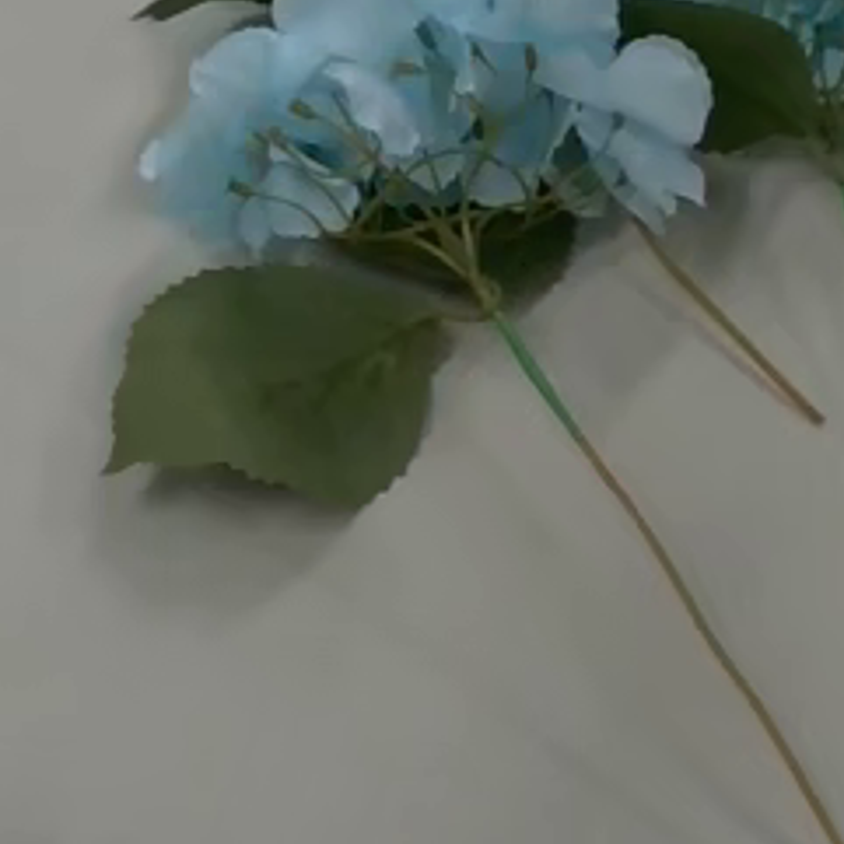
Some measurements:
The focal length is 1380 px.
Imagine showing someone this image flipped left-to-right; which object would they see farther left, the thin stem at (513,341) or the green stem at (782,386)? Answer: the green stem
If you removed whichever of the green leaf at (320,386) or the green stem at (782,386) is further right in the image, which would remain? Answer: the green leaf
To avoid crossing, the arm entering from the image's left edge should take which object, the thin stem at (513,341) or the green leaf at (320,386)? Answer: the green leaf
